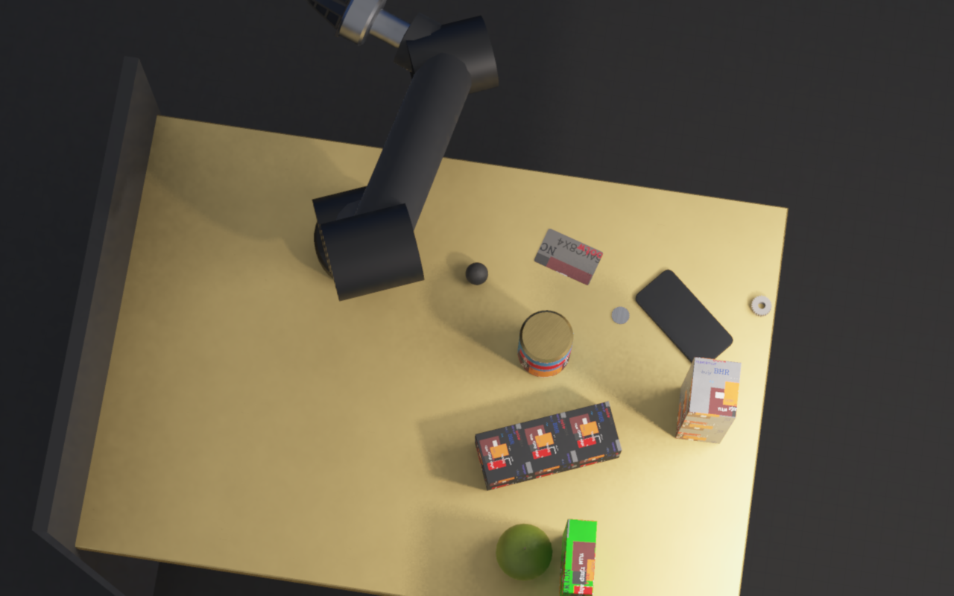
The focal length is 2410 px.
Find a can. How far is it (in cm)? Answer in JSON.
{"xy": [545, 343], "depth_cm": 328.0}
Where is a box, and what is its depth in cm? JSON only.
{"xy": [577, 558], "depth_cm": 316.4}
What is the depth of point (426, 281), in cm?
341.2
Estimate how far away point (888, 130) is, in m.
4.35
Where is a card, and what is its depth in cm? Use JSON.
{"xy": [568, 256], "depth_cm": 342.1}
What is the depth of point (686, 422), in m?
3.23
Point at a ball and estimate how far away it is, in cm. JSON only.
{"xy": [476, 273], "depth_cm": 338.2}
